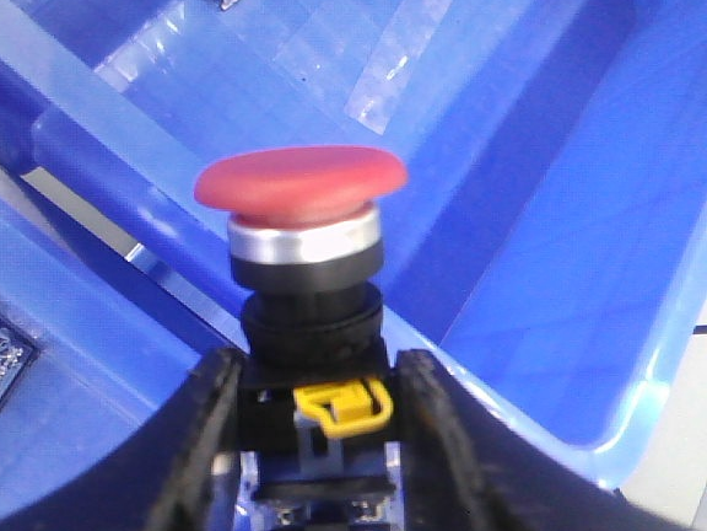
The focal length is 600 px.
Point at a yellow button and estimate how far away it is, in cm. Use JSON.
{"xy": [340, 406], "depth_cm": 10.1}
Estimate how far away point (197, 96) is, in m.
0.352
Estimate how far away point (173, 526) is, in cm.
6.7
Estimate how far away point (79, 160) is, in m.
0.180
